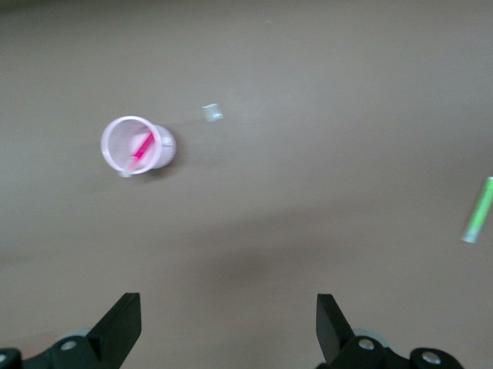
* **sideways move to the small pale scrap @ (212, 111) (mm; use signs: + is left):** +56
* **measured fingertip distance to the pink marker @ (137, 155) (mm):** 380
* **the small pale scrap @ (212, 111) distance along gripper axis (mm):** 398
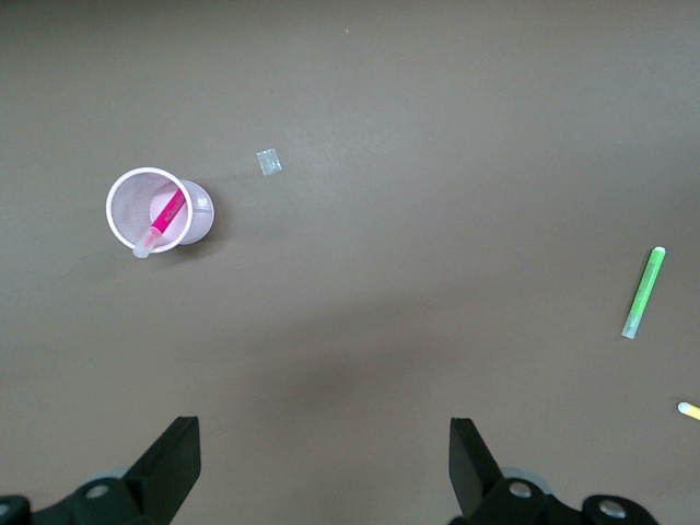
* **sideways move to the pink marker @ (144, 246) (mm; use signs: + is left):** +208
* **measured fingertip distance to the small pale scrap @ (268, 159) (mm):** 434
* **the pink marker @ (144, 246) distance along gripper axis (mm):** 283
